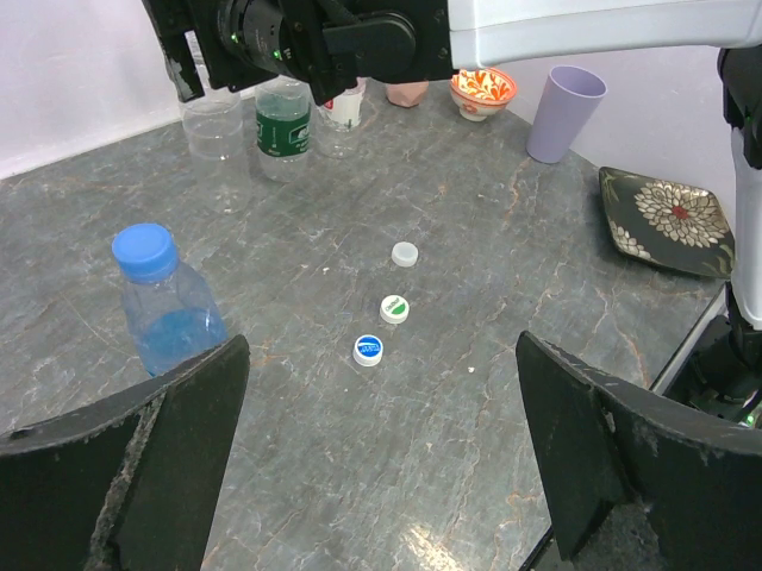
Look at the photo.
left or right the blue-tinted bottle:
left
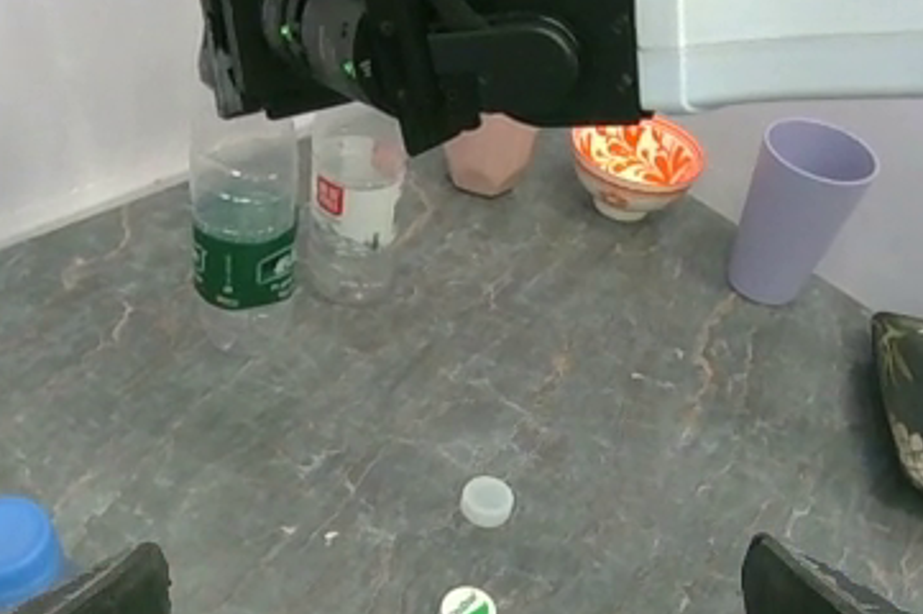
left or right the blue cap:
left
